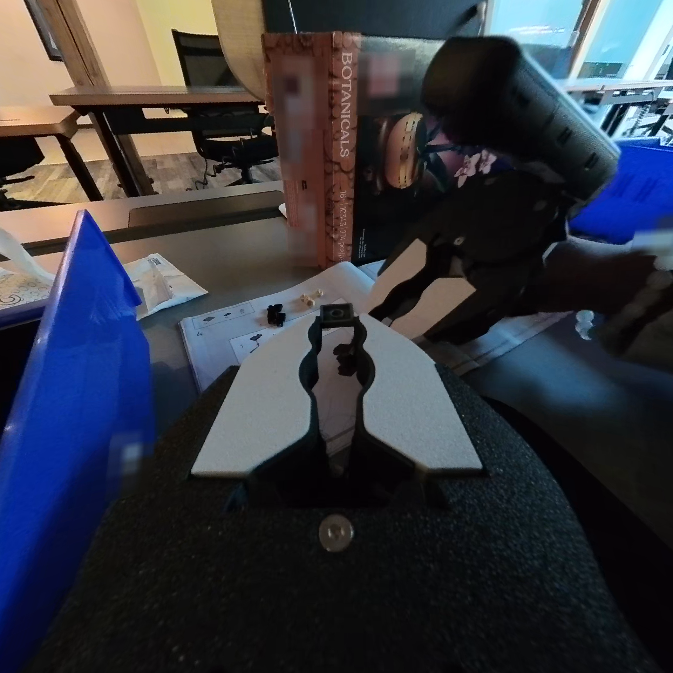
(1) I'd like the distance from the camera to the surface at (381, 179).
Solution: Close to 28.2 cm.
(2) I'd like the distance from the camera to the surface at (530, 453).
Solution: Close to 6.6 cm.
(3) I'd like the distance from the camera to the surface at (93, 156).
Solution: Close to 335.2 cm.
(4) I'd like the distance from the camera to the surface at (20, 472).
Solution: Close to 6.0 cm.
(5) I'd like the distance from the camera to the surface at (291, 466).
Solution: Close to 7.0 cm.
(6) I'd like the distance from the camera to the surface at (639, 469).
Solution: Close to 16.7 cm.
